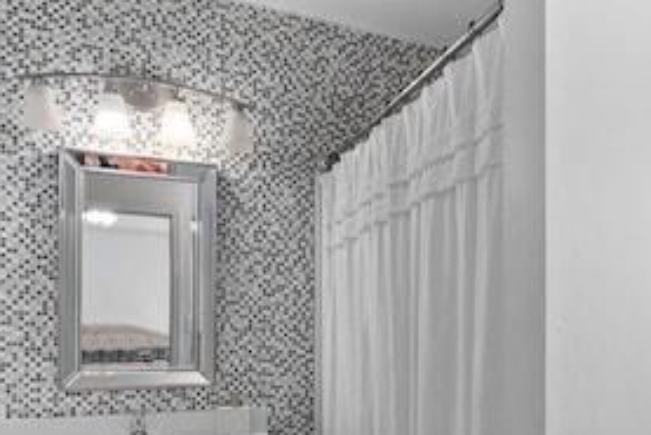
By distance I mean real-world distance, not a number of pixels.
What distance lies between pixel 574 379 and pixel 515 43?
1.95 ft

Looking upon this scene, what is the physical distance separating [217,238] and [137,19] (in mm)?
864

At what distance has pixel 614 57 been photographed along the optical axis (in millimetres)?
1154

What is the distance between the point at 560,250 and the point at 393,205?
1107 mm

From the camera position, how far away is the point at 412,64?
318 cm

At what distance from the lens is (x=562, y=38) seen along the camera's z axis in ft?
3.68

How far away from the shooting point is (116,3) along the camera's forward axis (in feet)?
9.16

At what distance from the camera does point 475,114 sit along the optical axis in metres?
1.70

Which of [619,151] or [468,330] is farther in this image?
[468,330]

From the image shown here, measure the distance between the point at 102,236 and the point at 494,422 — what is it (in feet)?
5.55

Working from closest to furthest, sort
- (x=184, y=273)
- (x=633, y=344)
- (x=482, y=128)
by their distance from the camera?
(x=633, y=344) → (x=482, y=128) → (x=184, y=273)

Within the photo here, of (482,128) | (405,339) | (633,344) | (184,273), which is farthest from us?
(184,273)

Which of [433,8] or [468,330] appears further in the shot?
[433,8]

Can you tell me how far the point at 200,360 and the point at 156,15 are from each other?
4.39 ft

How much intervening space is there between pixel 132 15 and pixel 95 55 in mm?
215

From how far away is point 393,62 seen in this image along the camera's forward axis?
10.3 ft

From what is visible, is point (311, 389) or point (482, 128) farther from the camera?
point (311, 389)

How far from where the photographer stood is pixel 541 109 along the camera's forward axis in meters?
1.09

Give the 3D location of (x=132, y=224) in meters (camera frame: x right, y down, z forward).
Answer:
(-0.71, 0.05, 2.67)

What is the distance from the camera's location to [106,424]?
8.22 feet

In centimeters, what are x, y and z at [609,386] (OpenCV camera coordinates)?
(49, 29, 105)

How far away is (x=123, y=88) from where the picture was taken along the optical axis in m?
2.61

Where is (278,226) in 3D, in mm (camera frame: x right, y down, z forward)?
(-178, 55, 2852)
